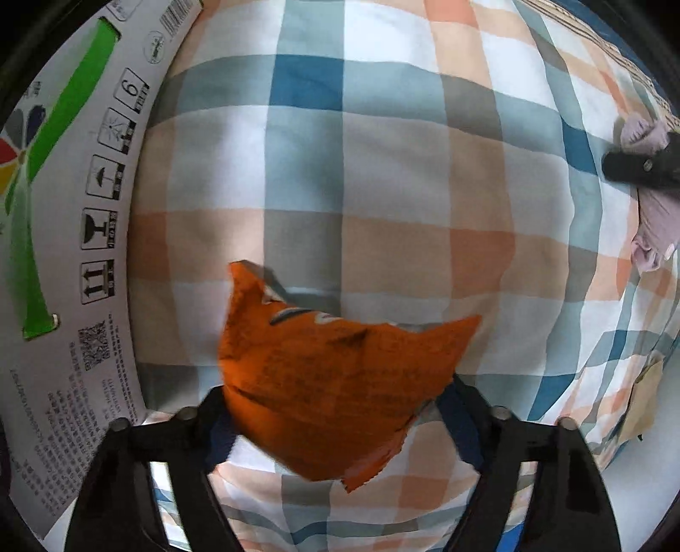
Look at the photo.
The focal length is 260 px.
the surface at (265, 85) distance from lens ... 8 cm.
orange crinkled snack packet pixel ... (336, 382)
distance from camera to the plaid cloth @ (383, 161) ... 8 cm.
